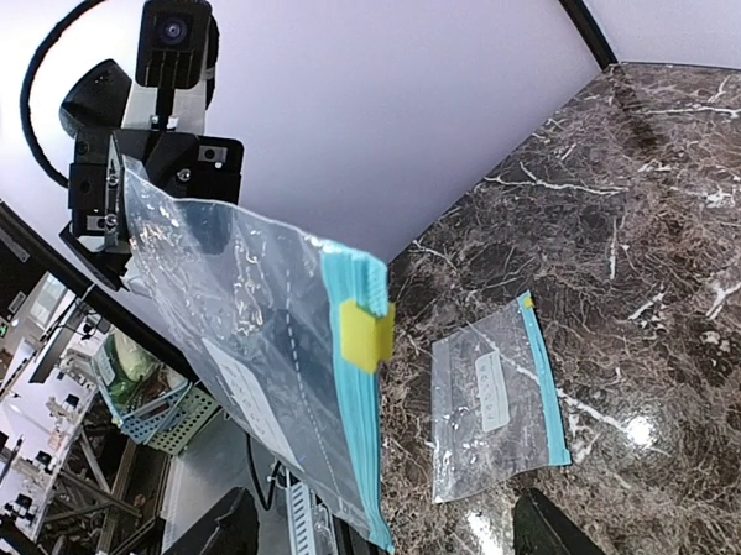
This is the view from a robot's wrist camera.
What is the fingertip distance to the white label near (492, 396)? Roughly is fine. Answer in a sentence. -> From the end effector fingertips to the white label near (492, 396) it is 31 centimeters.
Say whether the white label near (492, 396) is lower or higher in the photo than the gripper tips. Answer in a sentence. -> In the photo, the white label near (492, 396) appears higher than the gripper tips.
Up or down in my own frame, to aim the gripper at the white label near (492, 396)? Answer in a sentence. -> For pointing at the white label near (492, 396), the required vertical shift in the gripper's own frame is down.
